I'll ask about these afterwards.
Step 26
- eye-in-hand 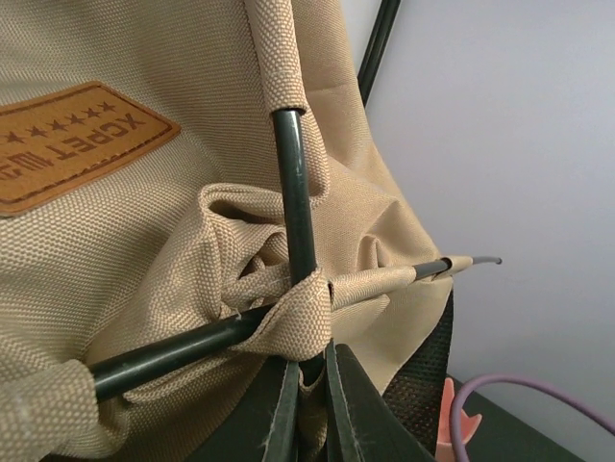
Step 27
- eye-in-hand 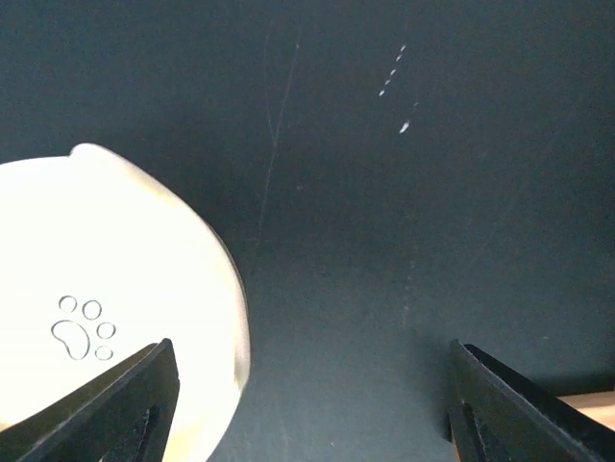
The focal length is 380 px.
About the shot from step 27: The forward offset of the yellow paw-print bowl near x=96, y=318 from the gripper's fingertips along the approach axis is 5.0 centimetres.
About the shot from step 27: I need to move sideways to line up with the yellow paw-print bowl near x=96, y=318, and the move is 8.8 centimetres to the left.
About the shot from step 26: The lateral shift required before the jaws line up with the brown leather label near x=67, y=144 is 6.8 centimetres to the left.
